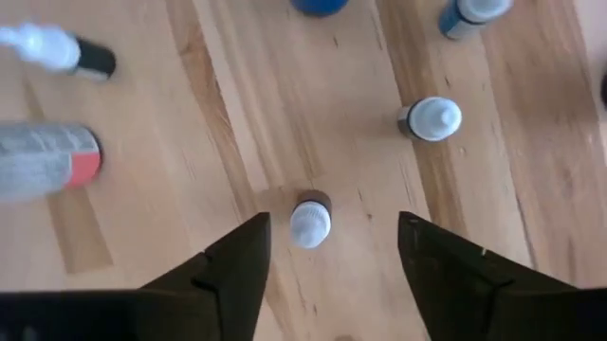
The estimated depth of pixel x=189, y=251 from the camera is 6.9in.
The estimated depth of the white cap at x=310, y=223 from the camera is 5.1in.
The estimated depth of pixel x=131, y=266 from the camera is 7.1in.
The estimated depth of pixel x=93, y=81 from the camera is 6.5in.
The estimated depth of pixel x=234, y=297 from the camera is 2.7in.
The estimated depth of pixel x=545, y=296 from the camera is 1.9in.
